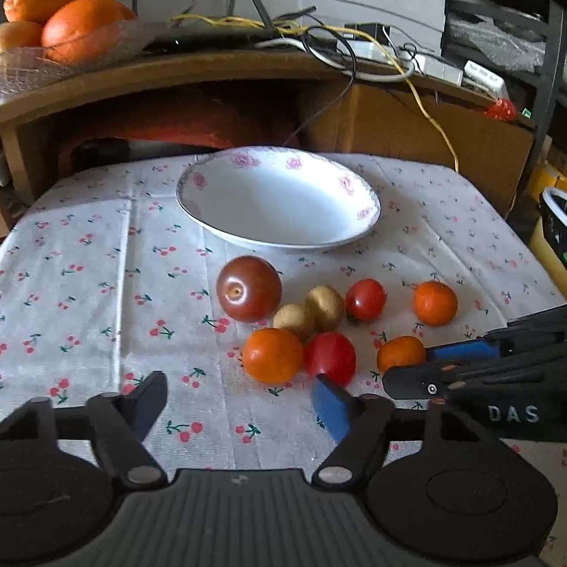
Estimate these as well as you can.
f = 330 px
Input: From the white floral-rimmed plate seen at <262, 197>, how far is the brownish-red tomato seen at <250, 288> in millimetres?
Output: 152
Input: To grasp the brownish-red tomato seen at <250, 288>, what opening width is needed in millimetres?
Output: 40
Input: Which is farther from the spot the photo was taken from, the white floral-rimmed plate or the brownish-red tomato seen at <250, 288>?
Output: white floral-rimmed plate
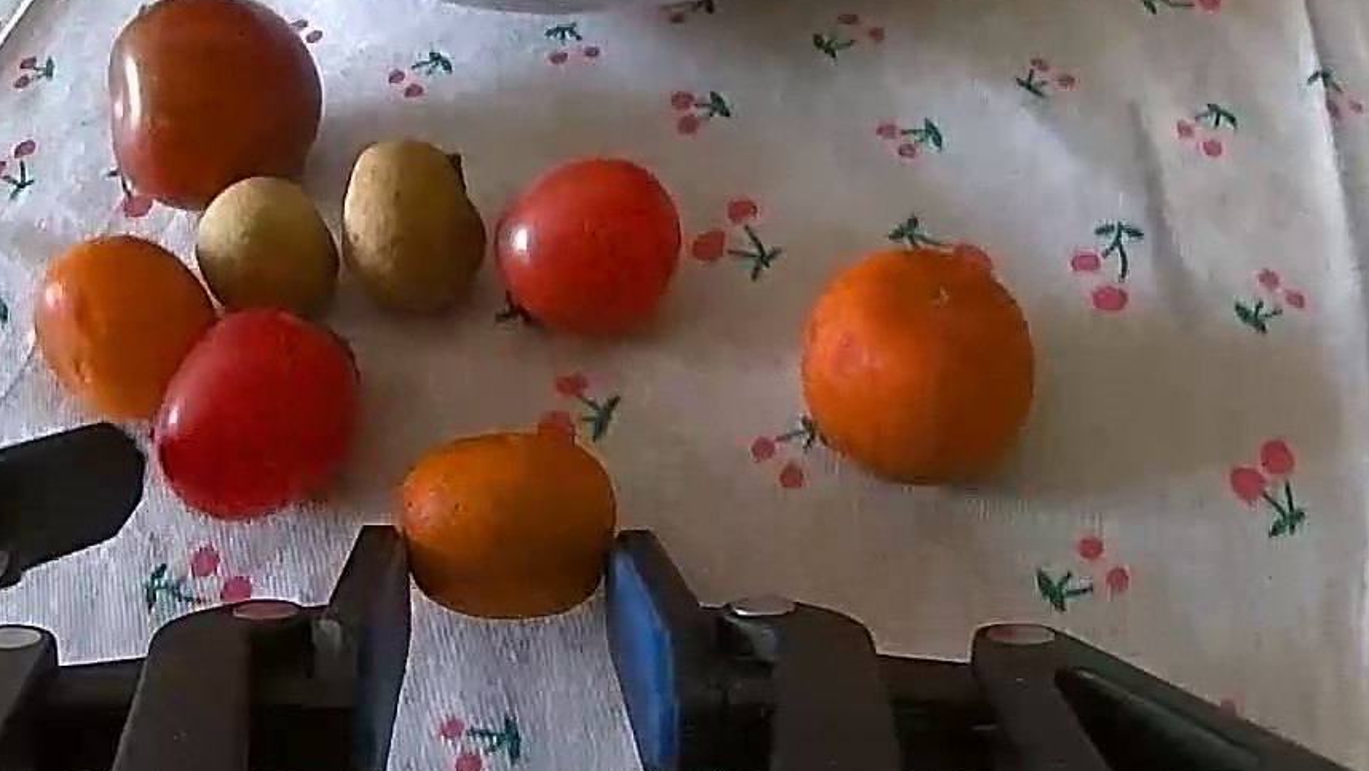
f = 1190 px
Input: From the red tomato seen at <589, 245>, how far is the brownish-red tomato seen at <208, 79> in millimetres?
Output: 77
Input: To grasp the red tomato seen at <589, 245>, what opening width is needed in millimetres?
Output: 29
